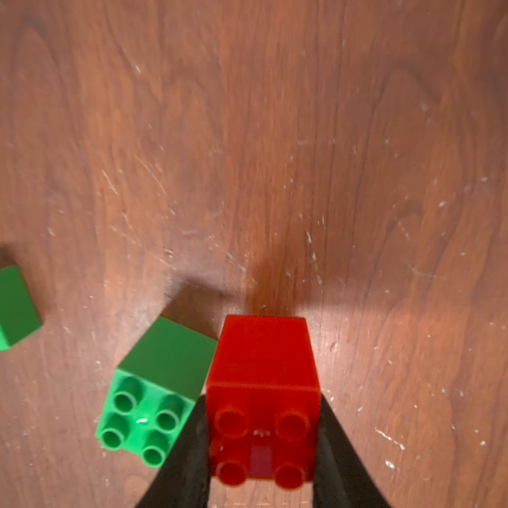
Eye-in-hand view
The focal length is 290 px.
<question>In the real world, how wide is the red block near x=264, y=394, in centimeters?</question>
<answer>3.0 centimeters</answer>
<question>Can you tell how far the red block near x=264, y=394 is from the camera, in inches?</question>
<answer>3.0 inches</answer>
